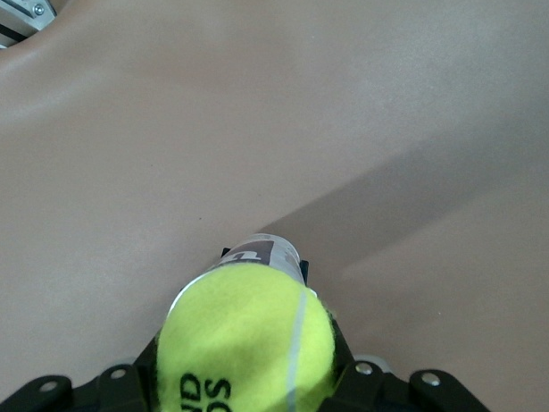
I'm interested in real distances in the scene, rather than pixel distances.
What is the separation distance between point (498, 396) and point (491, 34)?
377 mm

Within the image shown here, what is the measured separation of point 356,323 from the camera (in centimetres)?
37.5

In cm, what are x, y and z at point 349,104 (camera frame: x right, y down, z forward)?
(7.7, -10.5, 35.5)

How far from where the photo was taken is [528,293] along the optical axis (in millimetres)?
358

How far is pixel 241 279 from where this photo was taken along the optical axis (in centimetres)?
12.3

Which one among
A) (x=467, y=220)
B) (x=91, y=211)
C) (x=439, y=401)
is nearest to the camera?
(x=439, y=401)

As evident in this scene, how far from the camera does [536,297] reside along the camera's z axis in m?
0.358

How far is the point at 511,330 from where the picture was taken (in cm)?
36.3

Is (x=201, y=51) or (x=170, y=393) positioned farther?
(x=201, y=51)

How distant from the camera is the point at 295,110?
360 mm

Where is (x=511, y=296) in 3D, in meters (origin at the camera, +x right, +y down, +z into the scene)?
(0.249, 0.095, 0.360)

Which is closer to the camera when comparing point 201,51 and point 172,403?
point 172,403

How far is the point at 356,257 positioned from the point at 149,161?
0.247 metres

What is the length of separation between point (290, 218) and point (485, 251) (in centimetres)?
20.6

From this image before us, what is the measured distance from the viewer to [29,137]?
1.260 ft

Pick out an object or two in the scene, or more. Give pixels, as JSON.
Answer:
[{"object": "tennis ball can", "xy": [258, 250]}]

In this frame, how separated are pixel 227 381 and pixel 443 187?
325mm

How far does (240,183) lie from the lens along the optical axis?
371 millimetres
